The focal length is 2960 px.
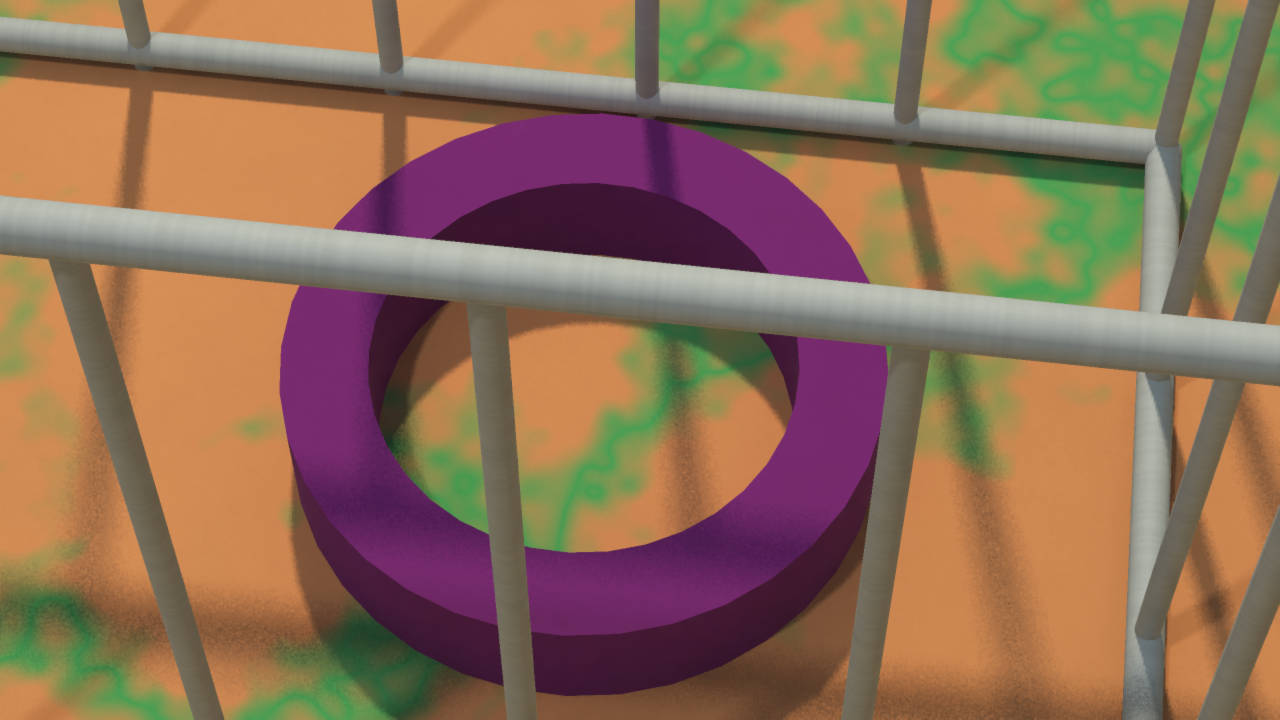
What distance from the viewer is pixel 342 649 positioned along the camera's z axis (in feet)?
1.705

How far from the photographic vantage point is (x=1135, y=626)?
1.681 feet

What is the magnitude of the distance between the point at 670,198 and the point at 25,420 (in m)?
0.125

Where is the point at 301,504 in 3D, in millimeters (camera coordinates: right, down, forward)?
(-61, 26, 534)

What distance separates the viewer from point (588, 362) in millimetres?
550

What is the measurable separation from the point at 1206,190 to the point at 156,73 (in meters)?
0.214

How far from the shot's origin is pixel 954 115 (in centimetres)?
56.9

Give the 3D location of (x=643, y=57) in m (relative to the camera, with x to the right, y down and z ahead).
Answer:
(0.001, -0.057, 0.561)

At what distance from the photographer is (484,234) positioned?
1.795 ft

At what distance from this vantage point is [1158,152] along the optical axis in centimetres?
56.5

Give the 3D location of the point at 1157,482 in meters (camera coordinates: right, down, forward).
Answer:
(0.092, 0.022, 0.527)

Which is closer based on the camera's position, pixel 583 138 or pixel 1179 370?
pixel 1179 370

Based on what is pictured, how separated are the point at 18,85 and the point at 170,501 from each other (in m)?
0.100

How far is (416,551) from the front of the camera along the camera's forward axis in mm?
503

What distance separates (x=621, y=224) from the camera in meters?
0.552

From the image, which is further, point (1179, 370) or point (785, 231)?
point (785, 231)

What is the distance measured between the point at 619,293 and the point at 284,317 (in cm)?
22.6

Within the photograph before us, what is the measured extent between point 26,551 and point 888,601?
0.195m

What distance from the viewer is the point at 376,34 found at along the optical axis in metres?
0.568

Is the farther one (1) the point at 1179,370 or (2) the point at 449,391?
(2) the point at 449,391

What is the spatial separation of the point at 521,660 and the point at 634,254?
14.9 cm
